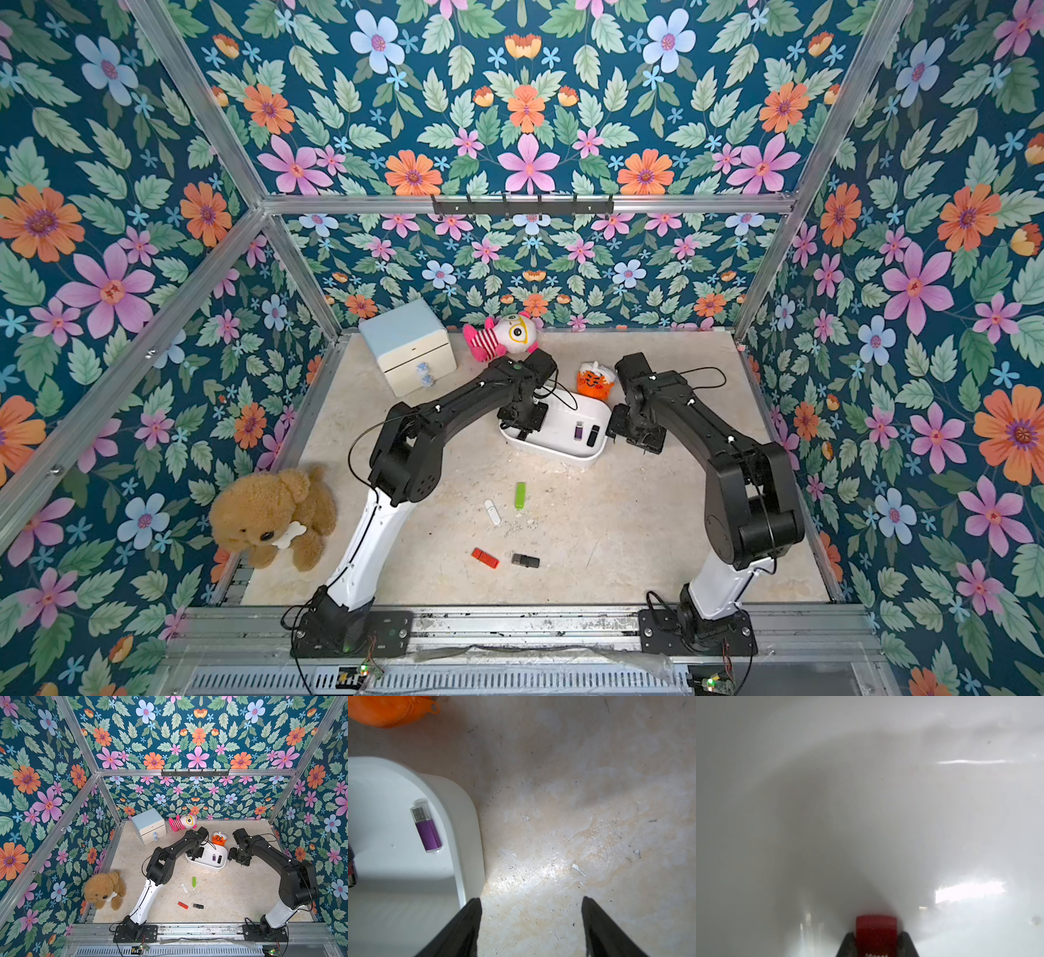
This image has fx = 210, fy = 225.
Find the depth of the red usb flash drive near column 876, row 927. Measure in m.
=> 0.09 m.
